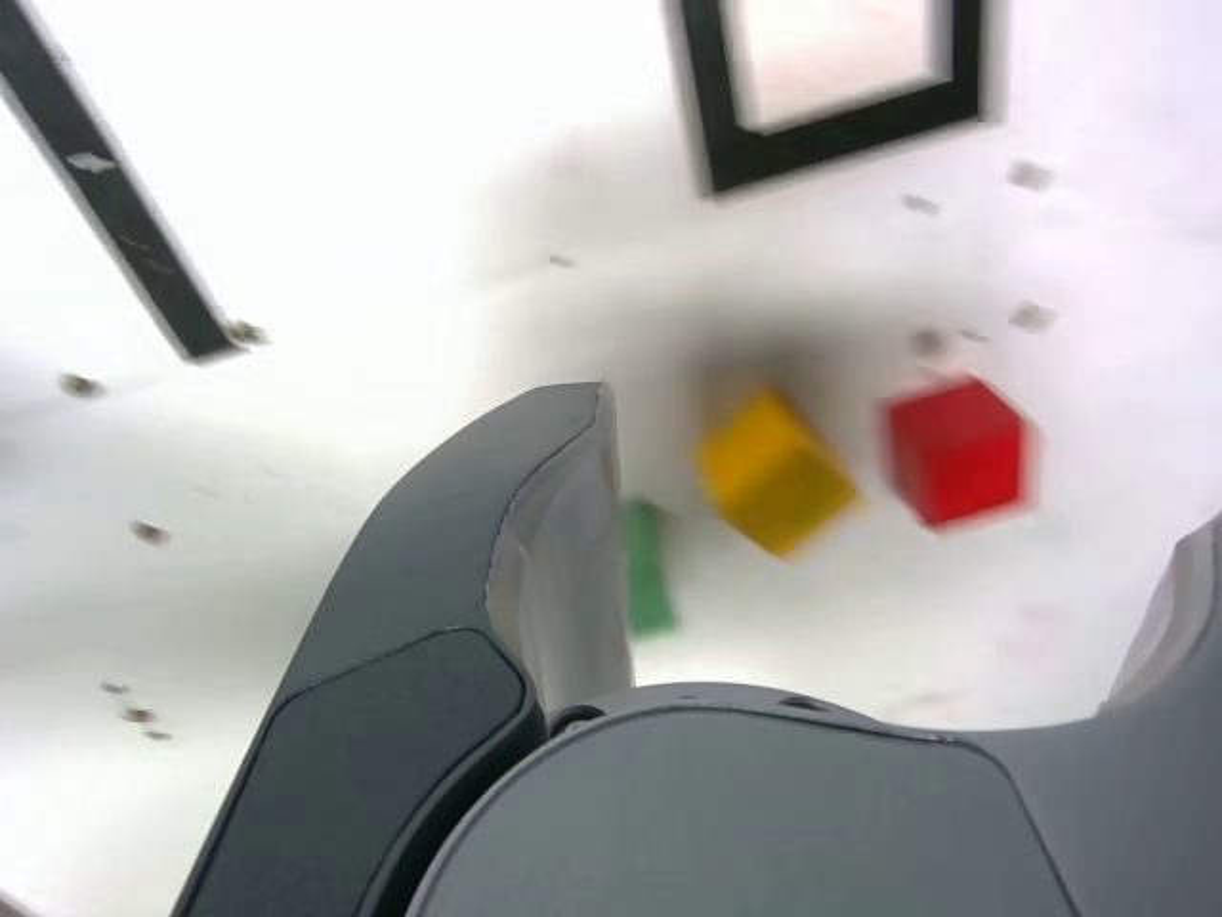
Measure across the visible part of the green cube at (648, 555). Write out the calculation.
Real size ≈ 5.6 cm
Endpoints: (645, 500), (653, 635)
Size in pixels = √((653 - 645)² + (635 - 500)²) = 135 px
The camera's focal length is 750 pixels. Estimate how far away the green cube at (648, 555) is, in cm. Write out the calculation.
Depth = focal length · real size / size in pixels = 750 · 5.6 / 135 = 31.1 cm
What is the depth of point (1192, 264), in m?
0.28
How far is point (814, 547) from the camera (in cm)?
34.1
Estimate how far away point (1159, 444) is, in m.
0.33
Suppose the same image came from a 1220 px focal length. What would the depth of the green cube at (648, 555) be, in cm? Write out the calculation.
Depth = focal length · real size / size in pixels = 1220 · 5.6 / 135 = 50.6 cm
